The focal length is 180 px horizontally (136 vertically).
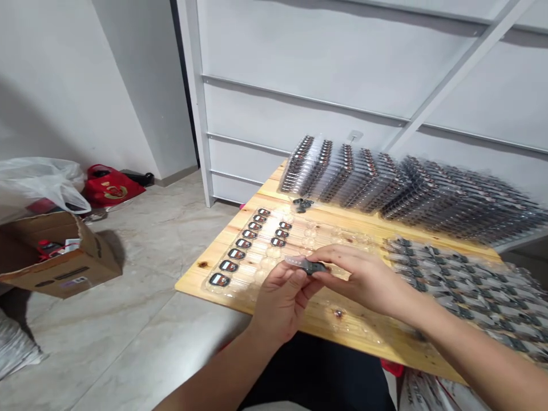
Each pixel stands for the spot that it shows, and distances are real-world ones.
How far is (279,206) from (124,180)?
1371 mm

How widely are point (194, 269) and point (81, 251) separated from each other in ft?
2.285

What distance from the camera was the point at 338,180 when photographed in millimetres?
534

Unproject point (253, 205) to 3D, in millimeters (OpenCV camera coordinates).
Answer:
(-60, 1, 530)

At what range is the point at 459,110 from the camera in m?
0.752

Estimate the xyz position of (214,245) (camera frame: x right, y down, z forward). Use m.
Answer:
(-0.133, 0.119, 0.407)

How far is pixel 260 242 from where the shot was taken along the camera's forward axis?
421 millimetres

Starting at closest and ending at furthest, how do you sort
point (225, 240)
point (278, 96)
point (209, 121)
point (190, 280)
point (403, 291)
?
point (403, 291) → point (190, 280) → point (225, 240) → point (278, 96) → point (209, 121)

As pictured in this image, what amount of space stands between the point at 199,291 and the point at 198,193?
158.9cm

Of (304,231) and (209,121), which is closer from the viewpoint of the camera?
(304,231)

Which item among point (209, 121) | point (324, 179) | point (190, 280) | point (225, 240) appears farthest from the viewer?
point (209, 121)

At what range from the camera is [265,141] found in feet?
3.122

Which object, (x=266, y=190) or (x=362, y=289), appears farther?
(x=266, y=190)

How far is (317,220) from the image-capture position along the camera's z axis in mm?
527

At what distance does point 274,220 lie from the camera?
1.611ft

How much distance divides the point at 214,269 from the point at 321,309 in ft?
0.730

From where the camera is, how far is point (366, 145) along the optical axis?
77.9cm

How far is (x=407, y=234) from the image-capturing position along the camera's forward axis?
1.854 ft

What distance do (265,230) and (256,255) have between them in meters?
0.087

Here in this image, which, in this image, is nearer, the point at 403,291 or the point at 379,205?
the point at 403,291

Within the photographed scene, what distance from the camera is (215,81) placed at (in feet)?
2.555

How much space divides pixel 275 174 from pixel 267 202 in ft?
0.684

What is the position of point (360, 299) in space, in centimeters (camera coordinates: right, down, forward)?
(9.1, 13.0, 19.0)
